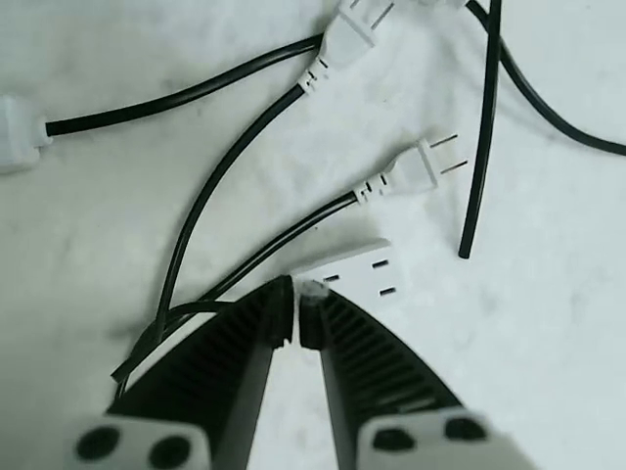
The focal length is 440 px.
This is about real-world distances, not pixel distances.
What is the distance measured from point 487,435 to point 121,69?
188mm

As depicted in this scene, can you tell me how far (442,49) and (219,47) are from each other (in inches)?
3.97

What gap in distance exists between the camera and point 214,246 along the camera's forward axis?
0.642 feet

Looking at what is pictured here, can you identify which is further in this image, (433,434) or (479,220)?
(479,220)

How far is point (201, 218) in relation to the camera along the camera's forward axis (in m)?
0.20

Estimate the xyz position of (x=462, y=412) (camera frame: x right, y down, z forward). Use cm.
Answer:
(2.8, 3.3, 8.0)

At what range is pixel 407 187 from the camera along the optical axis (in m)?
0.20

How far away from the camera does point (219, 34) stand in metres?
0.19

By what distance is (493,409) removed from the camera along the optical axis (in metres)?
0.21

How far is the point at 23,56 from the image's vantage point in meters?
0.18

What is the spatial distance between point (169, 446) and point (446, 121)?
0.18 meters

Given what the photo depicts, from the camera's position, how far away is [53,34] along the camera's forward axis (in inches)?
7.32

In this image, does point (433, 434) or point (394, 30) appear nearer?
point (433, 434)

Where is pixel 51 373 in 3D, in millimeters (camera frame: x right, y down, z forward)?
(-109, 62, 190)

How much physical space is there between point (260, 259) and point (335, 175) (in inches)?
1.99

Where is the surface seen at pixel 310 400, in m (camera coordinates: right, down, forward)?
(0.001, 0.079, 0.203)

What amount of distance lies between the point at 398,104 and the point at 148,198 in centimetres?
11.9

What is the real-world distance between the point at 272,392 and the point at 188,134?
0.394ft

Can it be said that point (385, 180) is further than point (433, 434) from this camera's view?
Yes

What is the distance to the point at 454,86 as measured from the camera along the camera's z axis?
206mm

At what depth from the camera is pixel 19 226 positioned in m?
0.19
